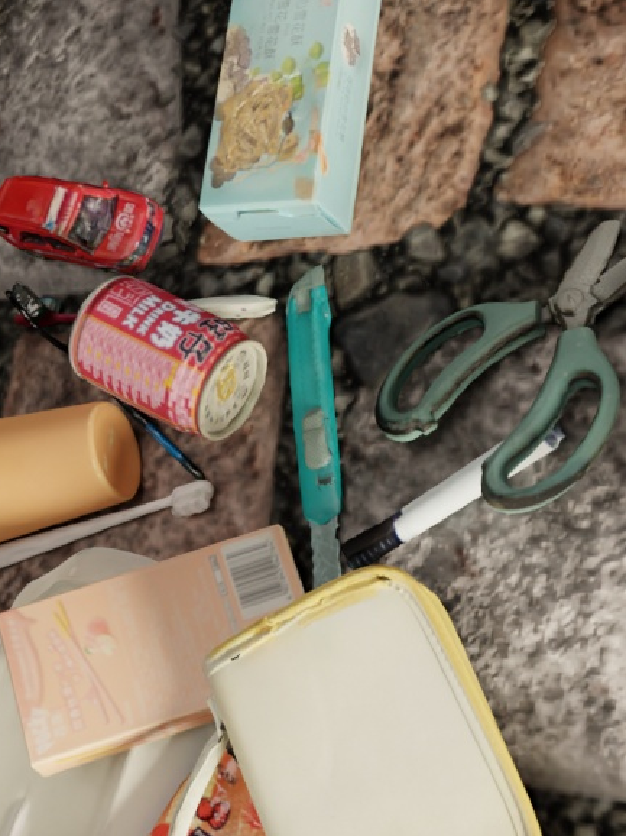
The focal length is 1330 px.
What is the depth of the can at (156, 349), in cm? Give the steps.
Edge pixels: (78, 309), (258, 400)
Real size: about 11.2 cm
Size in the image = sqrt((258 - 78)^2 + (400 - 309)^2) = 202 px
Depth = focal length * real size / size in the image = 1330 * 11.2 / 202 = 73.7 cm
